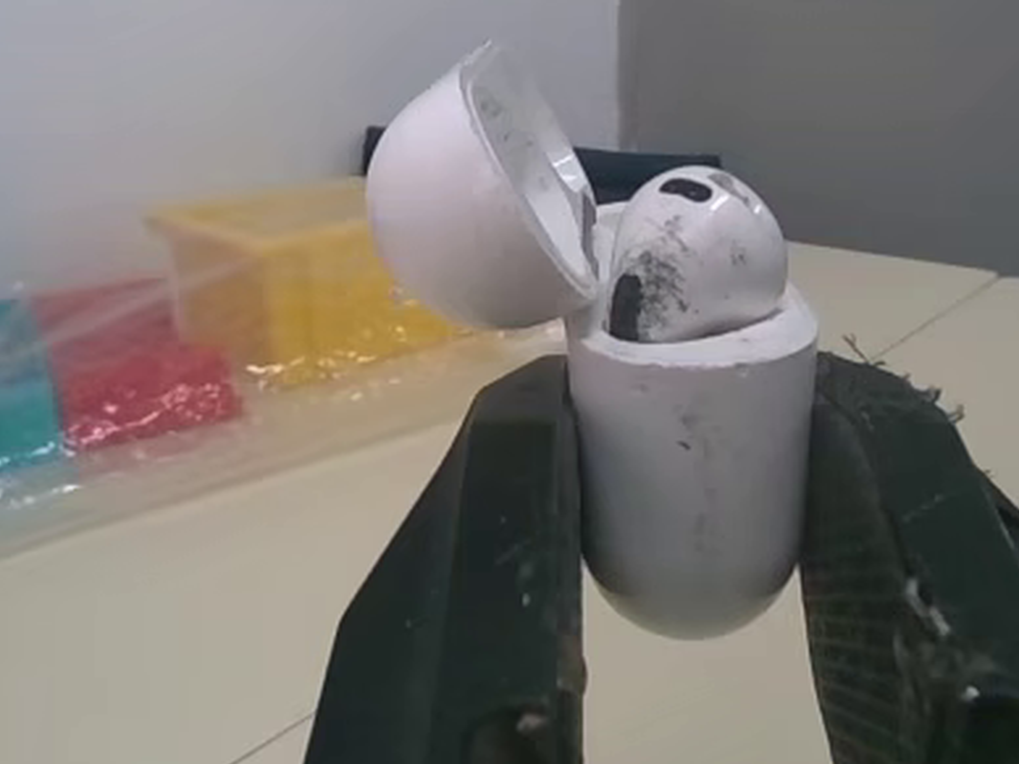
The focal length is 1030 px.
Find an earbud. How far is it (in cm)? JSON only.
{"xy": [699, 245], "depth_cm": 7.8}
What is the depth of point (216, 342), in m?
0.481
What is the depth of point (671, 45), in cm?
92.7
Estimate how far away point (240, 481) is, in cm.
38.1
